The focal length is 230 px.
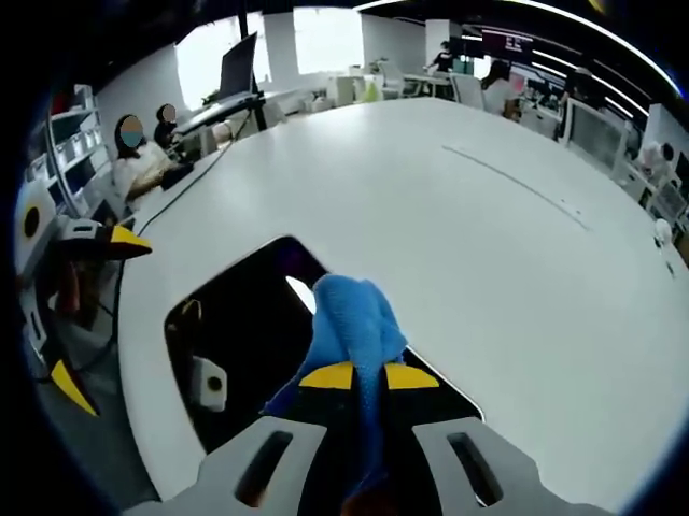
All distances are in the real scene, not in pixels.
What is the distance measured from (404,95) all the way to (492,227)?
141.36 inches

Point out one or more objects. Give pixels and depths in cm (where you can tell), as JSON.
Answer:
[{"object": "mirror", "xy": [243, 323]}, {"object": "blue cloth", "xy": [350, 317], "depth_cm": 11.5}, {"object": "table", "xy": [484, 247], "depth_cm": 19.4}]

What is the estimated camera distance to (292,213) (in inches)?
9.57

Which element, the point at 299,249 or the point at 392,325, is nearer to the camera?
the point at 392,325

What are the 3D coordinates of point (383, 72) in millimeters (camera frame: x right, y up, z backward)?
(385, 2904, -2527)

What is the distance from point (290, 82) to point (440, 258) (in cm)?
502.9

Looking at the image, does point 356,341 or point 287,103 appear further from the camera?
point 287,103

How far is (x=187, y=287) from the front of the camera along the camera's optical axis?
0.602 feet

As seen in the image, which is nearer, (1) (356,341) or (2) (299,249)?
(1) (356,341)

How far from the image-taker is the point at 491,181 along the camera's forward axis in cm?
27.5

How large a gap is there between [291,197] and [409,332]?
21.2 centimetres

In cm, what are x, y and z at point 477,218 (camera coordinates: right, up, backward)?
(13.0, 4.9, -22.1)

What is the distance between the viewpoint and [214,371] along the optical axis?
12.9 cm

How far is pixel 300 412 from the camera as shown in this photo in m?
0.064

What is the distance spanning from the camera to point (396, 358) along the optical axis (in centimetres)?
11.1

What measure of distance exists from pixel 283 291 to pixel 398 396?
4.95 inches

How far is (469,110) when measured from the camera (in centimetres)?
64.4

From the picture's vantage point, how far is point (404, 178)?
278mm
